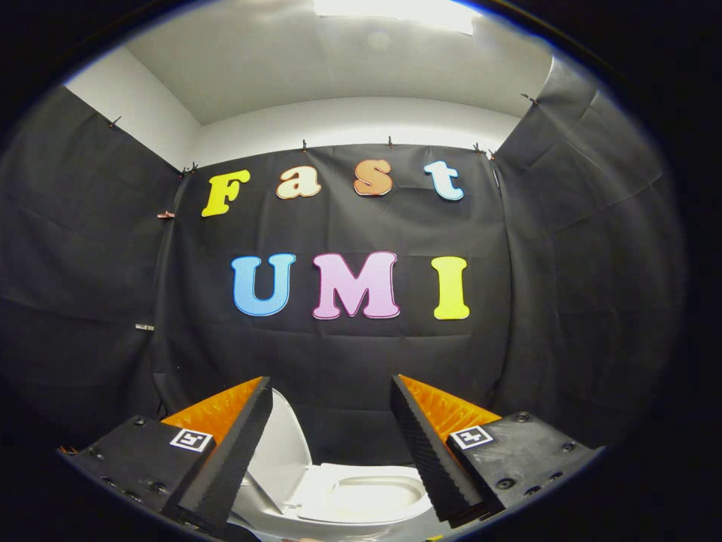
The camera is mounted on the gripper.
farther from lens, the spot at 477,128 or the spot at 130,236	The spot at 477,128.
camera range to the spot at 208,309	0.98 m.
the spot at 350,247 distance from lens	1.07 m.
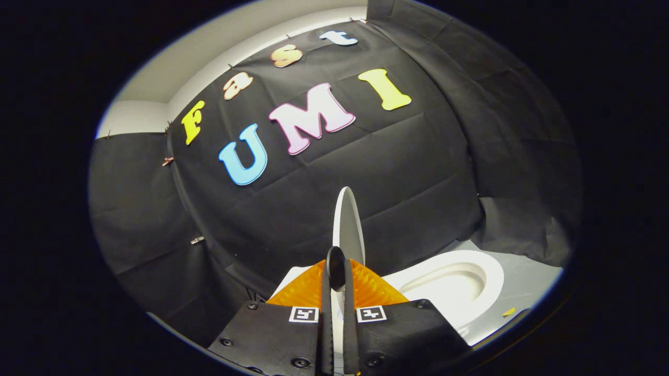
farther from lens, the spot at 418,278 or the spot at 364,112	The spot at 364,112.
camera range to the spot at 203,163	0.83 m.
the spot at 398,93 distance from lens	0.68 m.
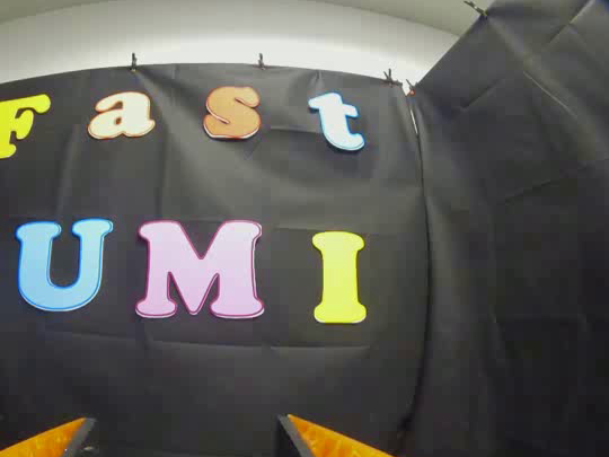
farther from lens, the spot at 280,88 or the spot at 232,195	The spot at 280,88.
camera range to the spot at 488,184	1.10 m.
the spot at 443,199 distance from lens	1.27 m.
